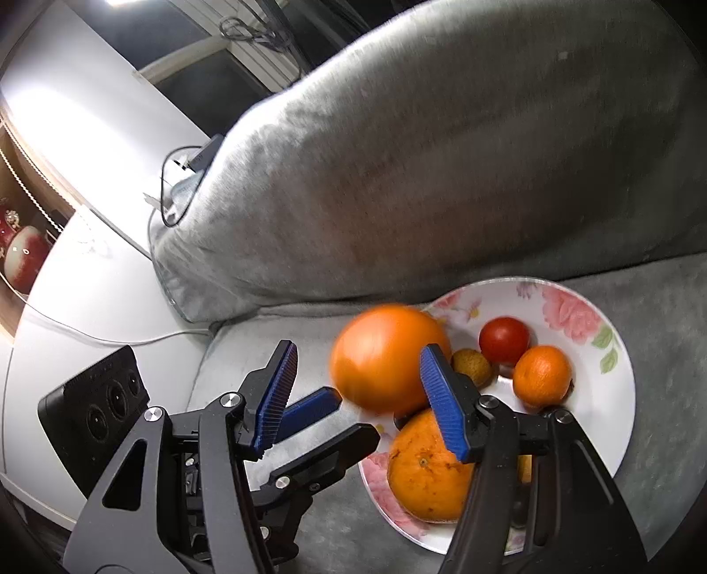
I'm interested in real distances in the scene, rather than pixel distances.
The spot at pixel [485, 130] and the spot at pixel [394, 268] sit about 4.6 in from each other.
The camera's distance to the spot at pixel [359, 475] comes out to 6.9 in.
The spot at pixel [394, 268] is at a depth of 7.7 in.
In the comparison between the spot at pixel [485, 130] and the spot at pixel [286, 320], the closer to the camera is the spot at pixel [485, 130].
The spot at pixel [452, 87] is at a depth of 3.5 in.
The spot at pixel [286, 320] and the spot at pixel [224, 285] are 4.3 in apart.
